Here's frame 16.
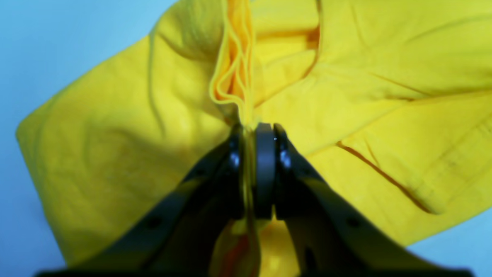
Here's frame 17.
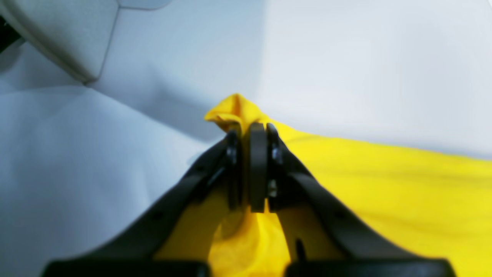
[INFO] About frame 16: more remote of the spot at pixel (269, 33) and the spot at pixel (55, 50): the spot at pixel (55, 50)
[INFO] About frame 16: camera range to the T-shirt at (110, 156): 0.16 metres
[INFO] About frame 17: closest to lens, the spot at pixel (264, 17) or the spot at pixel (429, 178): the spot at pixel (429, 178)
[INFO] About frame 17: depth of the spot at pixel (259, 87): 0.22 metres
